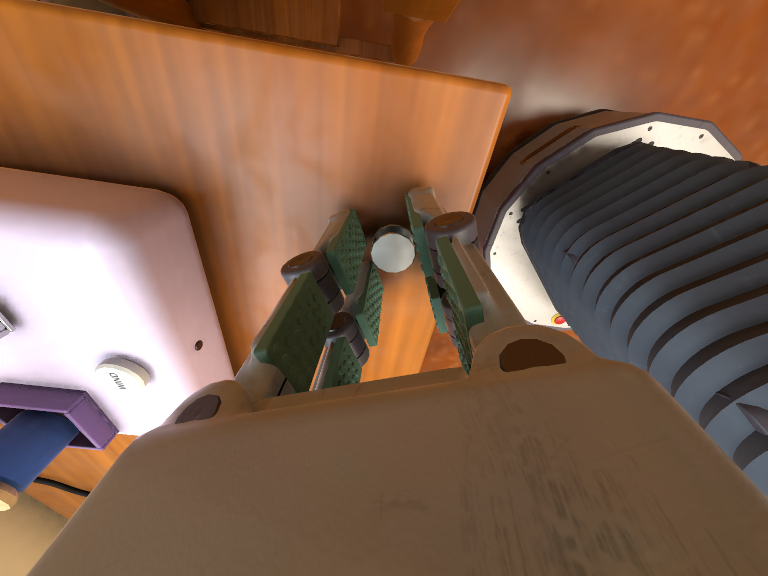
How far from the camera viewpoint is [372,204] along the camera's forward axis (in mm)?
135

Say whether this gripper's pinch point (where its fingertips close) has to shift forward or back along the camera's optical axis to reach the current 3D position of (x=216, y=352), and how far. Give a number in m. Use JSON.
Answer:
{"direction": "forward", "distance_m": 0.046}

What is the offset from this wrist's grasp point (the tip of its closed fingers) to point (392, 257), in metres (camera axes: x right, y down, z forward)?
(0.000, -0.003, 0.009)

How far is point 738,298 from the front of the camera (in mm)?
285

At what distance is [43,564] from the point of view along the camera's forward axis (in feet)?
0.107

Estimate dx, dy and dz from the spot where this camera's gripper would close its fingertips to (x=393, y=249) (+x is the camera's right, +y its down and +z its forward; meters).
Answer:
(0.000, -0.007, 0.007)

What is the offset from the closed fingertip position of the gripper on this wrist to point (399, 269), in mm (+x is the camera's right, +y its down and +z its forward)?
(4, 3, 13)

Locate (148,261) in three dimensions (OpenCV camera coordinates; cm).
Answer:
(-9.8, -1.1, 11.2)

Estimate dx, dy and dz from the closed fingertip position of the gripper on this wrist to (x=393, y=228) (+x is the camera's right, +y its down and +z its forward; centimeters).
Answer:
(0.1, -1.9, 1.1)

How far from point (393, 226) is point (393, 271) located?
0.076ft

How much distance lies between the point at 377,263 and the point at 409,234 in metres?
0.023

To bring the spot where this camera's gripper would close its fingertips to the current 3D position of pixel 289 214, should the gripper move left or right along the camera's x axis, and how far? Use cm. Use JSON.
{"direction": "left", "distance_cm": 5.3}

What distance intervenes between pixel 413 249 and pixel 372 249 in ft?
0.067

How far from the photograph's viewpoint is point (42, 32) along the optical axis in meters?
0.101

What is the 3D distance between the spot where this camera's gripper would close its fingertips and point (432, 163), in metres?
0.048

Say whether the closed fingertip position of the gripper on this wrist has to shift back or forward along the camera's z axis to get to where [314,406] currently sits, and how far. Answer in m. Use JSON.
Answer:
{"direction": "back", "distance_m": 0.088}

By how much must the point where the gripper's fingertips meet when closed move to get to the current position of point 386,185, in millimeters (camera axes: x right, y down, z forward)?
(-3, -37, 1)

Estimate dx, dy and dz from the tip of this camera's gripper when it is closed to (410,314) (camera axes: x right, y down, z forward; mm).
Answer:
(13, 29, 46)

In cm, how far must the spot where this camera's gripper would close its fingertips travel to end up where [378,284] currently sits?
2.2

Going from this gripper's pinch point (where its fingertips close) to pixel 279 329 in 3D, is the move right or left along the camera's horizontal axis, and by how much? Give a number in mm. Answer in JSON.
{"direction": "left", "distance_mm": 30}
